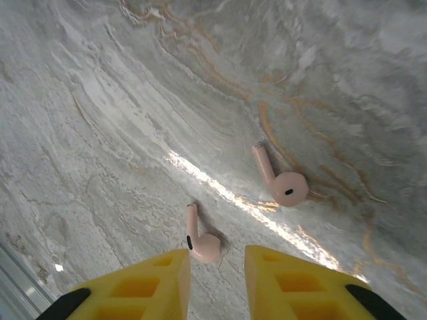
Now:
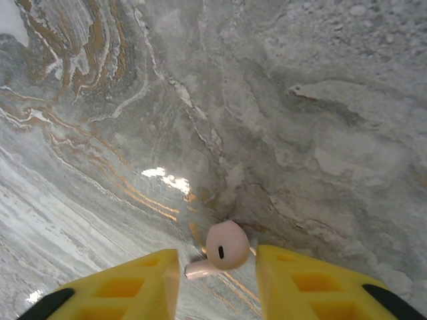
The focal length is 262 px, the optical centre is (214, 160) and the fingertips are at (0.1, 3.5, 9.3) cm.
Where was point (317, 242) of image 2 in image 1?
[369, 117]
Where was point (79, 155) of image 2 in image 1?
[179, 45]
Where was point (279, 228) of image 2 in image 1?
[336, 104]
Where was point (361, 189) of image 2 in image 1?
[415, 66]
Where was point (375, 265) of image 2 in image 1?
[418, 138]
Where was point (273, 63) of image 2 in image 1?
out of view
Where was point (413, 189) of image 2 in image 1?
out of view
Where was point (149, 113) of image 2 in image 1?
[246, 7]
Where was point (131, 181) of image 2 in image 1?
[218, 65]
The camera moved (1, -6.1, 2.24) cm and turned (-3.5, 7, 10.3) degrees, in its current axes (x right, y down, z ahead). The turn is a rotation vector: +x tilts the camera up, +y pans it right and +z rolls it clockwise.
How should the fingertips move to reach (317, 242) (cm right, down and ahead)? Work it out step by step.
Match in image 1: (369, 117)
Lens distortion: small
With the camera's turn undone = (369, 117) rotated by (3.5, -7, -10.3) degrees = (320, 80)
Shift in y = 80 − 242 = -162 px
Pixels from centre = 80 − 160 = -80 px
Depth = (focal length × move down − pixels from centre × move ahead) / shift = (262 × (-6.1) − (-80) × 2.24) / (-162) = (-1598.2 − (-179.2)) / (-162) = -1419 / (-162) = 8.8 cm
Right of the camera = (x − centre x) × depth / focal length = (317 − 214) × 8.8 / 262 = 3.5 cm
Down from the camera = (y − centre y) × depth / focal length = (242 − 160) × 8.8 / 262 = 2.8 cm
From the fingertips = (right, down, depth) − fingertips = (3.5, 2.8, 8.8) − (0.1, 3.5, 9.3) = (3.4, -0.7, -0.5) cm
Between the fingers? maybe
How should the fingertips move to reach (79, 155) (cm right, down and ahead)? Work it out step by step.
Match in image 1: (179, 45)
Lens distortion: small
With the camera's turn undone = (179, 45) rotated by (3.5, -7, -10.3) degrees = (121, 33)
Shift in y = 33 − 155 = -122 px
Pixels from centre = 33 − 160 = -127 px
Depth = (focal length × move down − pixels from centre × move ahead) / shift = (262 × (-6.1) − (-127) × 2.24) / (-122) = (-1598.2 − (-284.48)) / (-122) = -1313.72 / (-122) = 10.8 cm
Right of the camera = (x − centre x) × depth / focal length = (79 − 214) × 10.8 / 262 = -5.6 cm
Down from the camera = (y − centre y) × depth / focal length = (155 − 160) × 10.8 / 262 = -0.2 cm
From the fingertips = (right, down, depth) − fingertips = (-5.6, -0.2, 10.8) − (0.1, 3.5, 9.3) = (-5.7, -3.7, 1.5) cm
Between the fingers? no
